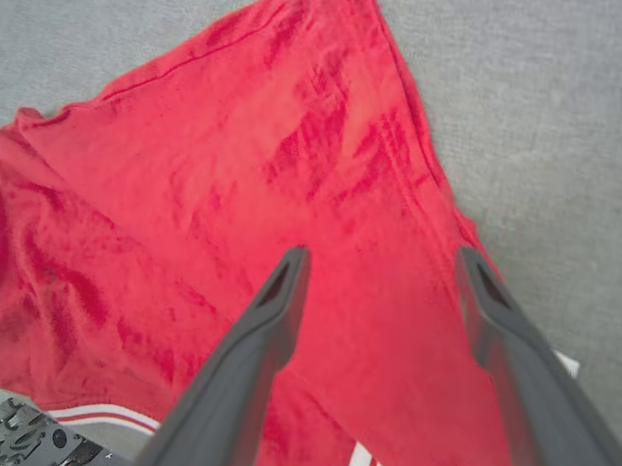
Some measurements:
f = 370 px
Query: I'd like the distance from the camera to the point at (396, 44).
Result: ~19.3 cm
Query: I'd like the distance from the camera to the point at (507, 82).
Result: ~17.2 cm
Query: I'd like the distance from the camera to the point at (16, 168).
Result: ~25.9 cm
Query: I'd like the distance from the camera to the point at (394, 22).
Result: ~19.6 cm
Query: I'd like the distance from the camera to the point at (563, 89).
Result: ~16.2 cm
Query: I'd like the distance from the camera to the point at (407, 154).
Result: ~18.2 cm
